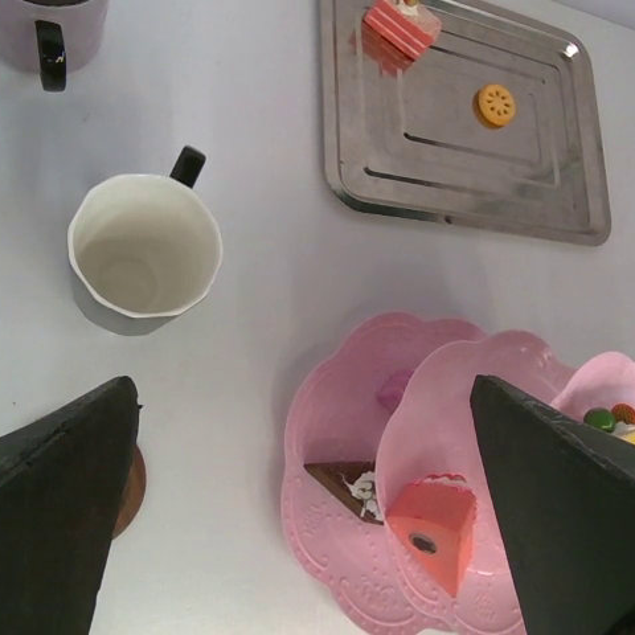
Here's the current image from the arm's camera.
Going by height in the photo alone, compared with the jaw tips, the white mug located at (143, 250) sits higher.
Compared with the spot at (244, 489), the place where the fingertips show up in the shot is higher.
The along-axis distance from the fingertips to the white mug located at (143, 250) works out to 21.0 centimetres.
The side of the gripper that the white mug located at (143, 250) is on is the left.
